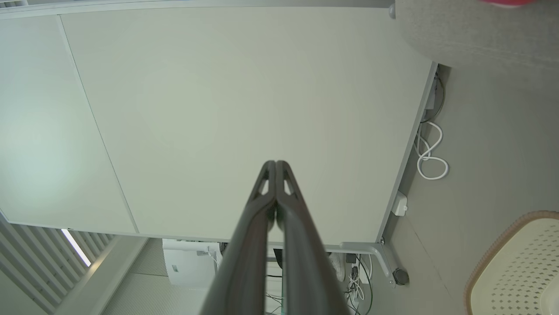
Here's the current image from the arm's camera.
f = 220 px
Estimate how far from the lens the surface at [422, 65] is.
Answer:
25.4 inches
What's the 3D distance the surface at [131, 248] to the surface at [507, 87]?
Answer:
131.7 inches
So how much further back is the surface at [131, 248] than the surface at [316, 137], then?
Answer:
69.1 inches
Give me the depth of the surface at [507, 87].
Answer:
18.8 inches
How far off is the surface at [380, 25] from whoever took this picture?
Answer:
23.6 inches
